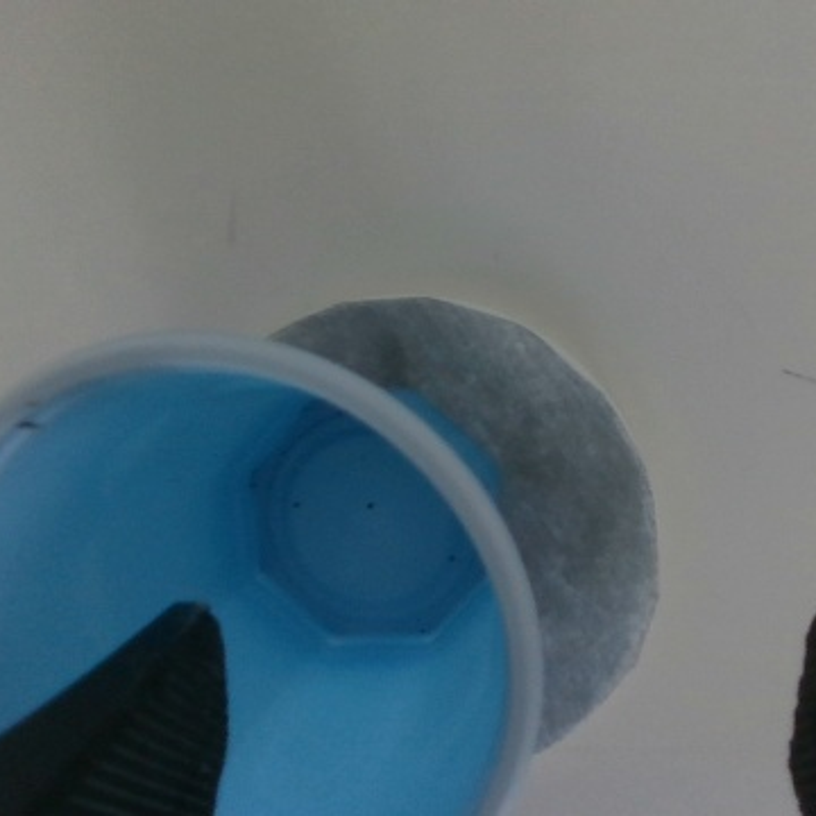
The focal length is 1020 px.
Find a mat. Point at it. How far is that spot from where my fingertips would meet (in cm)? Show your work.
Where the fingertips would meet: at (510, 679), depth ≈ 11.9 cm
Mat: at (579, 499), depth ≈ 18.6 cm
Forward = object depth - fingertip depth = 18.6 - 11.9 = 6.7 cm
Right of the fingertips ≈ 1.6 cm
Down from the fingertips ≈ -1.5 cm
Straight-line distance = √(forward² + right² + down²) = √(6.7² + 1.6² + (-1.5)²) = 7.0 cm
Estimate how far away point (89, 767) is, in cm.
8.3
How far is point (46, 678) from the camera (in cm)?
16.5
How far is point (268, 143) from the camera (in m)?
0.18
